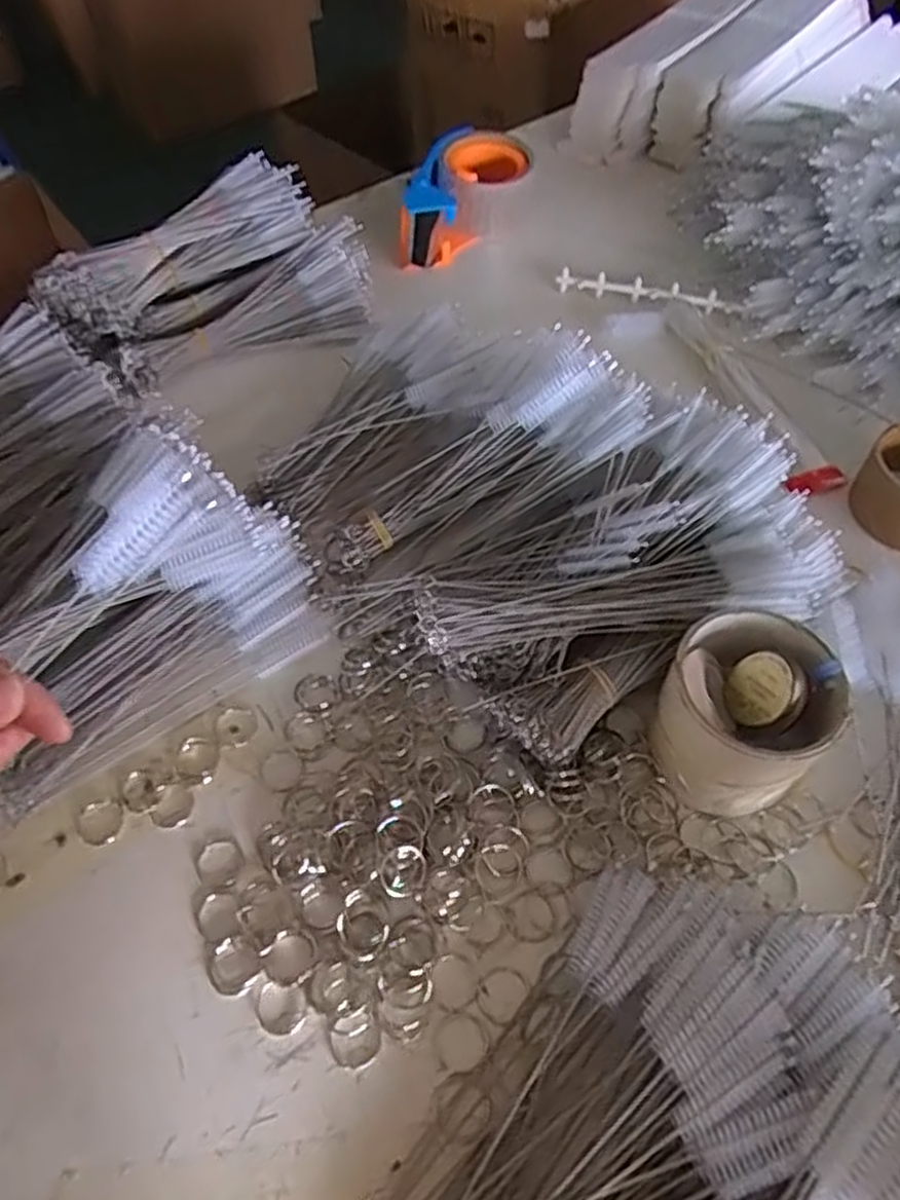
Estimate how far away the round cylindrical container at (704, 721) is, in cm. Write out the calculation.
Edge pixels: (747, 611), (747, 816)
Real span: about 10.6 cm
Span in the image = 816 - 611 = 205 px
Focal length: about 800 px
Distance = focal length * real span / span in the image = 800 * 10.6 / 205 = 41.4 cm
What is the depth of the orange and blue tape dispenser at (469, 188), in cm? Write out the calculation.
Edge pixels: (505, 132), (407, 267)
Real span: about 15.3 cm
Span in the image = sqrt((505 - 407)^2 + (267 - 132)^2) = 167 px
Distance = focal length * real span / span in the image = 800 * 15.3 / 167 = 73.3 cm
